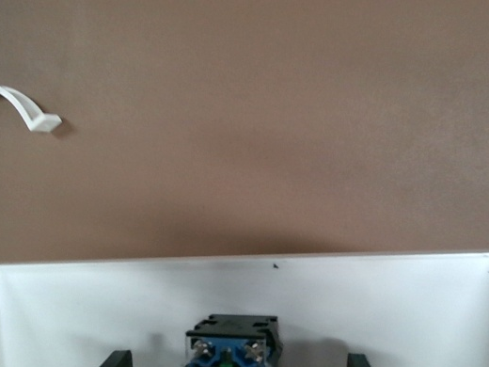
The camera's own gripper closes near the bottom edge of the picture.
Before approaching the white curved clip, the arm must first move 22.9 cm left and 14.6 cm up.
The forward distance from the fingertips along the tool axis to the white curved clip is 24.1 cm.
